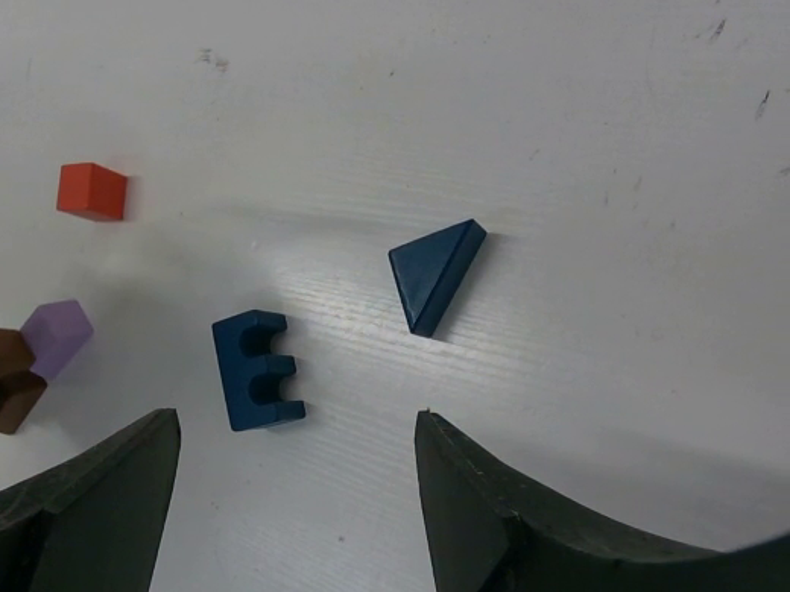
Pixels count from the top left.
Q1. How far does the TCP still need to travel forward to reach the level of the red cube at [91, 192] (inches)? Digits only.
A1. 9.0

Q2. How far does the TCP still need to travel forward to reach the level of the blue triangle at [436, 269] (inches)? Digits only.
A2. 4.5

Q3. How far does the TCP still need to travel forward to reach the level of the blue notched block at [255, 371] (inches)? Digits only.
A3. 4.1

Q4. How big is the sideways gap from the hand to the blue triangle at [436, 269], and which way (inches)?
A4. 2.3 right

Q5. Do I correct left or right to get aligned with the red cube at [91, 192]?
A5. left

